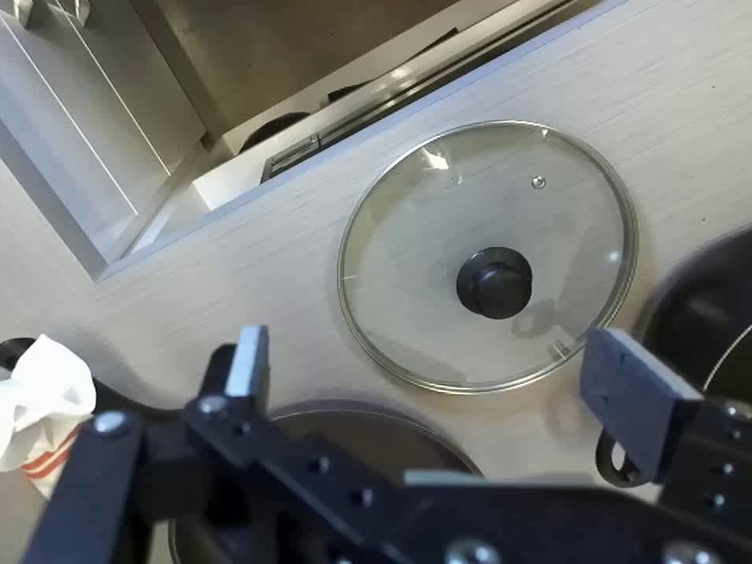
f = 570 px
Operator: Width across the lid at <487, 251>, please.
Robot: 0.253 meters
